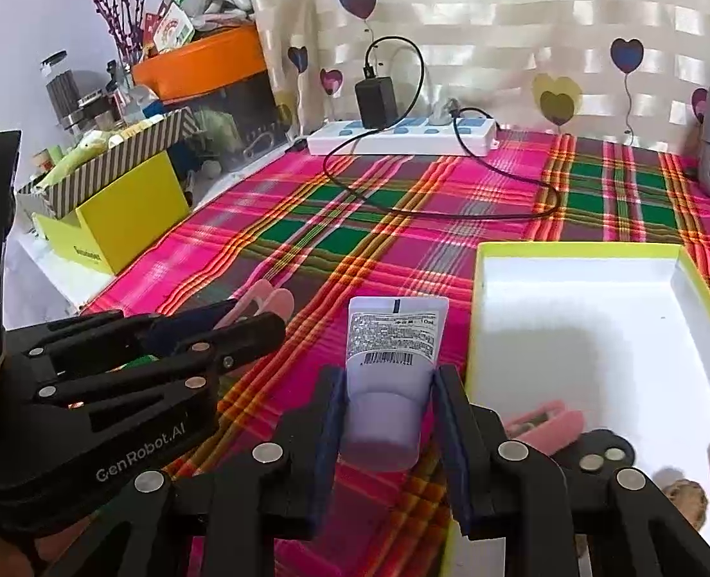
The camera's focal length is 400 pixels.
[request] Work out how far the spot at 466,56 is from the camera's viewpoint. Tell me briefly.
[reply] 43.7 cm, roughly.
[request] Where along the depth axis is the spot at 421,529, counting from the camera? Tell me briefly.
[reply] Looks like 15.5 cm.
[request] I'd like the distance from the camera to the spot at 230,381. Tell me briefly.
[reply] About 25.1 cm.
